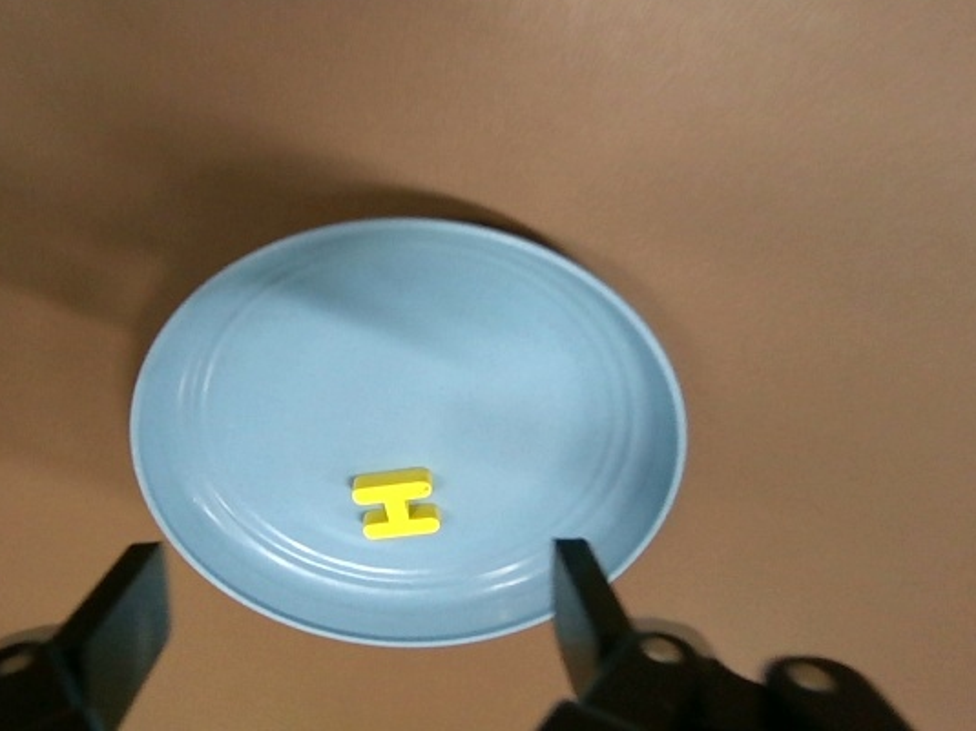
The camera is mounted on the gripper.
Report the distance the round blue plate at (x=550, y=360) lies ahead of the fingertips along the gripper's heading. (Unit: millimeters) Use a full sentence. The forward offset of the round blue plate at (x=550, y=360) from the gripper's fingertips along the tool axis is 89 millimeters.
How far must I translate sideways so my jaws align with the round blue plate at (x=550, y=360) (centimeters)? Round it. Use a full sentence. The lateral offset of the round blue plate at (x=550, y=360) from the gripper fingertips is 6 centimeters right.
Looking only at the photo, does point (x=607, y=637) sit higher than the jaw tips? No.
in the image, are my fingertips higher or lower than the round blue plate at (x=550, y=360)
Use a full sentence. The fingertips are lower in the image.
